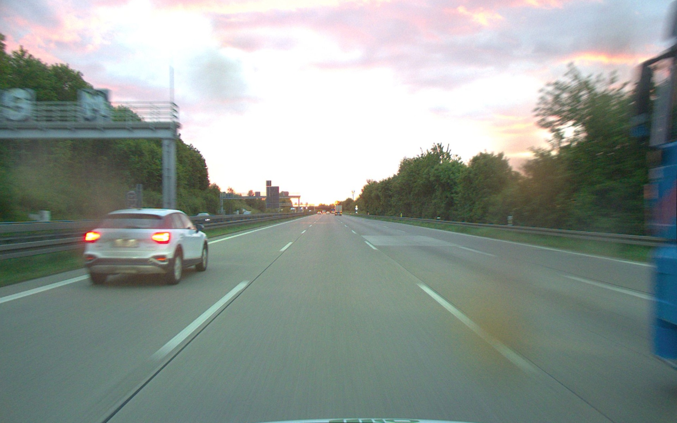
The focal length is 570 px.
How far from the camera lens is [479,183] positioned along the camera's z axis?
5610 cm

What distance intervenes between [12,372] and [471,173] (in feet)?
178

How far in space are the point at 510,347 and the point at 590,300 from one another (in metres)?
4.20

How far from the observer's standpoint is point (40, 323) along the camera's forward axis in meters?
7.54

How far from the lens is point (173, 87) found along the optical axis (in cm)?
2986

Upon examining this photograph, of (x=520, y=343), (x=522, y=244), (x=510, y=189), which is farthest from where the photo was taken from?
(x=510, y=189)

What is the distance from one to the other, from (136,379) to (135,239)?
14.7ft

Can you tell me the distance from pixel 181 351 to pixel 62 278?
11.6 ft

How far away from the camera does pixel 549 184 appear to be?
124 ft

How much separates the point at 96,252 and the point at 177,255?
2.94 meters

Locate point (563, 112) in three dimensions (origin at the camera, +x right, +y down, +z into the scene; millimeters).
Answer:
(10964, -4555, 28374)

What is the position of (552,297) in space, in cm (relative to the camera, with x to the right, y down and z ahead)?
(374, 153, 1024)

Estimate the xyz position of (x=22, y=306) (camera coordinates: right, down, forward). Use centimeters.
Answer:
(-501, 145, 887)

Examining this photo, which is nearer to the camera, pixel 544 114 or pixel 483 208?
pixel 544 114

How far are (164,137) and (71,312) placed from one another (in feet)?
75.3

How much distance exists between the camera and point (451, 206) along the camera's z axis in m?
67.6

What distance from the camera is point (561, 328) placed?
743cm

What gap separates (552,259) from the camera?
18.2 meters

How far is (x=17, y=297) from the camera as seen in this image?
968 cm

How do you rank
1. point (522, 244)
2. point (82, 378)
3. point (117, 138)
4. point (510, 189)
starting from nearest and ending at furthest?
point (82, 378), point (522, 244), point (117, 138), point (510, 189)

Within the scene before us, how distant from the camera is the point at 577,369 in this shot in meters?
5.55

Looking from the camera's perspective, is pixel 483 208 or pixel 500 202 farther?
pixel 483 208

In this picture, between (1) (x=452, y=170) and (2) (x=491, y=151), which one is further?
(1) (x=452, y=170)
